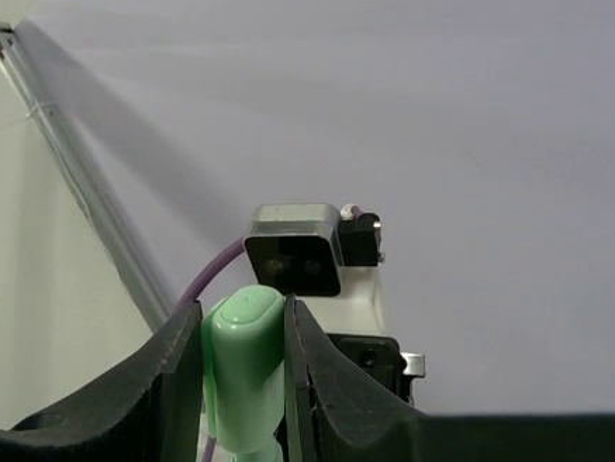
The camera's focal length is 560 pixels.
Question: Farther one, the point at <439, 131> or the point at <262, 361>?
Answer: point at <439, 131>

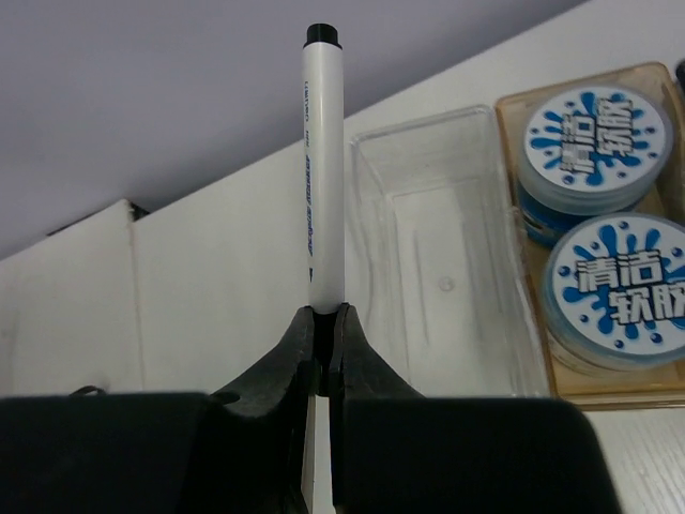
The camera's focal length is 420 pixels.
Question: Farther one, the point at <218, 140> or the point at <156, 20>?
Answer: point at <218, 140>

